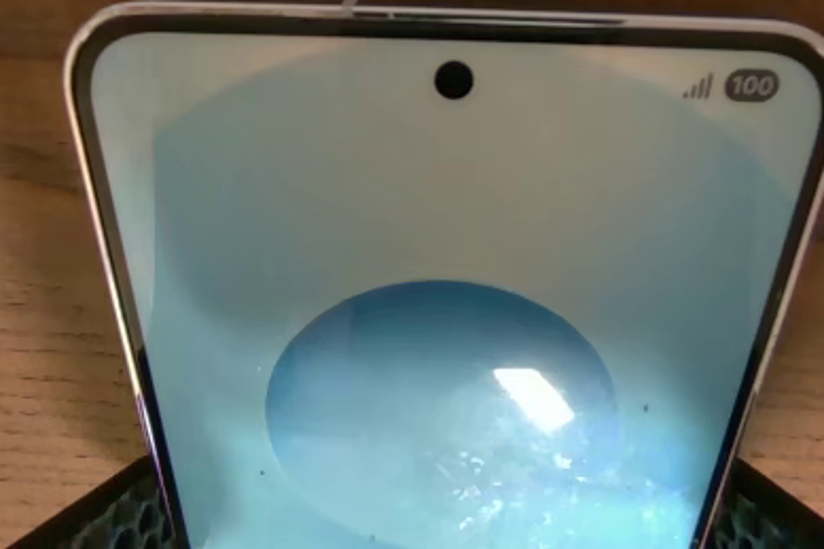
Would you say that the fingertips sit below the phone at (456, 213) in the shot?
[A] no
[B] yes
B

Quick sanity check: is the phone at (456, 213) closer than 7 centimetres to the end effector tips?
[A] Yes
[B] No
A

